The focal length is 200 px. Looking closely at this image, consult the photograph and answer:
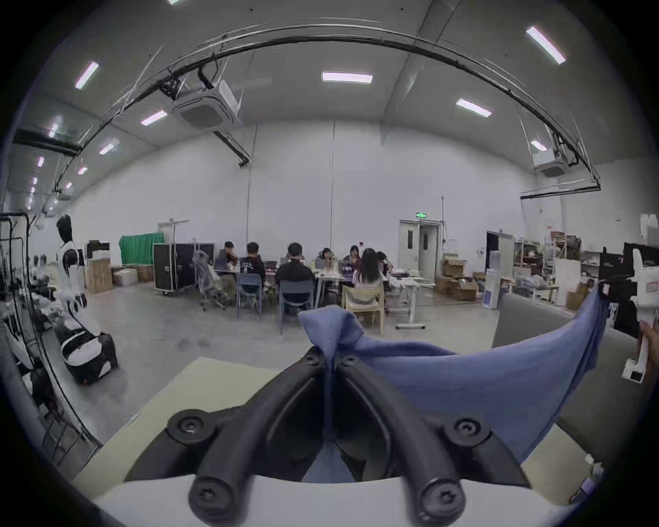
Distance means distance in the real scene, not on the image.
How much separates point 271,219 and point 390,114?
4638 millimetres

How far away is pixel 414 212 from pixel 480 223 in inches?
111.70

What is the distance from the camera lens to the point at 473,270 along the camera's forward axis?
576.4cm

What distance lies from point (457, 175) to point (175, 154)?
10.560 metres

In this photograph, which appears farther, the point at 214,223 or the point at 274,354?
the point at 214,223

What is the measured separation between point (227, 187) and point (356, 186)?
161.00 inches

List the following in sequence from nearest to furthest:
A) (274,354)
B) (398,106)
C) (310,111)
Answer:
(274,354) < (398,106) < (310,111)

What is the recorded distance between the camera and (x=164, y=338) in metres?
1.945

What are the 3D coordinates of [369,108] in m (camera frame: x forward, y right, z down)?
(4.560, 1.193, -4.701)

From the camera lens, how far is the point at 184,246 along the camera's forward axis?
4.100 meters

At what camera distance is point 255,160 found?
5.382 m

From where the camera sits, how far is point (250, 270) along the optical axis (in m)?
2.944

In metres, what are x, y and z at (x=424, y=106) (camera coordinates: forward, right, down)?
(3.946, 2.717, -4.543)

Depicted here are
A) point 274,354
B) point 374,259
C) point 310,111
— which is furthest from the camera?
point 310,111

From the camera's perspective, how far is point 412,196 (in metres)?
5.516

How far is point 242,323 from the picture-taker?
288.7cm

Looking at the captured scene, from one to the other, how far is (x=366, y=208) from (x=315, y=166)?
2009 millimetres

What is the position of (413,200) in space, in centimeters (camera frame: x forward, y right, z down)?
(553.0, 259.7, -199.9)

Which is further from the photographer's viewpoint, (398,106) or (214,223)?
(214,223)

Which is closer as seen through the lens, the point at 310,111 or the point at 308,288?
the point at 308,288

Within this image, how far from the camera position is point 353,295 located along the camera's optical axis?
268.6 centimetres

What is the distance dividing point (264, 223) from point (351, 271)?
139.03 inches

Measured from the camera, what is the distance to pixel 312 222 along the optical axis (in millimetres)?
5588
